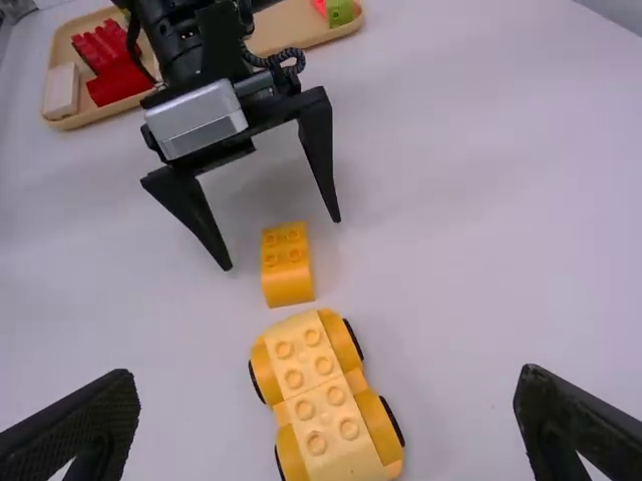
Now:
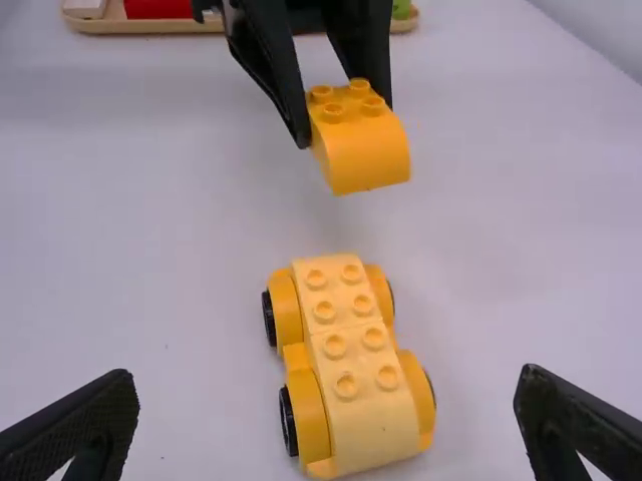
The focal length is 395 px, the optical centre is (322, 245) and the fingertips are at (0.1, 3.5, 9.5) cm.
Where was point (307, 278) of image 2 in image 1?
[275, 350]
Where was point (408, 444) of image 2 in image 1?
[378, 475]
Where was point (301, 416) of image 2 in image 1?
[288, 469]
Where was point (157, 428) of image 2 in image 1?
out of view
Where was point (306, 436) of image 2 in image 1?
out of view
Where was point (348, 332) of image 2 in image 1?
[314, 392]
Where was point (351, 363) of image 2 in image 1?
[319, 420]
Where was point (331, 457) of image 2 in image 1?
out of view
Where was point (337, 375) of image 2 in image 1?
[307, 435]
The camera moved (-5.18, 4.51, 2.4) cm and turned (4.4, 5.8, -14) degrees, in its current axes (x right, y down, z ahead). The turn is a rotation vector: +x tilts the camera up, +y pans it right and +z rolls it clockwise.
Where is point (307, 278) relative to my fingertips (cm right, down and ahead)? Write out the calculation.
In image 1: (275, 350)
Lens distortion: small
Without the rotation = (275, 350) rotated by (-4.4, -5.8, 14) degrees = (204, 365)
Shift in x = 204 - 307 = -103 px
Pixels from centre = 204 - 322 = -118 px
Depth = (focal length * move right - pixels from centre * move ahead) / shift = (395 * (-5.18) - (-118) * 2.4) / (-103) = (-2046.1 - (-283.2)) / (-103) = -1762.9 / (-103) = 17.1 cm
Right of the camera = (x - centre x) * depth / focal length = (307 - 322) * 17.1 / 395 = -0.6 cm
Down from the camera = (y - centre y) * depth / focal length = (278 - 245) * 17.1 / 395 = 1.4 cm
Offset = (right, down, depth) - fingertips = (-0.6, 1.4, 17.1) - (0.1, 3.5, 9.5) = (-0.7, -2.1, 7.6) cm
Would closing now pinch that exact spot? no
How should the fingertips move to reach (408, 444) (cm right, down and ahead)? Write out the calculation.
In image 1: (378, 475)
Lens distortion: small
Without the rotation = (378, 475) rotated by (-4.4, -5.8, 14) degrees = (276, 519)
Shift in x = 276 - 408 = -132 px
Pixels from centre = 276 - 322 = -46 px
Depth = (focal length * move right - pixels from centre * move ahead) / shift = (395 * (-5.18) - (-46) * 2.4) / (-132) = (-2046.1 - (-110.4)) / (-132) = -1935.7 / (-132) = 14.7 cm
Right of the camera = (x - centre x) * depth / focal length = (408 - 322) * 14.7 / 395 = 3.2 cm
Down from the camera = (y - centre y) * depth / focal length = (444 - 245) * 14.7 / 395 = 7.4 cm
Offset = (right, down, depth) - fingertips = (3.2, 7.4, 14.7) - (0.1, 3.5, 9.5) = (3.1, 3.9, 5.2) cm
Would closing now pinch that exact spot? no
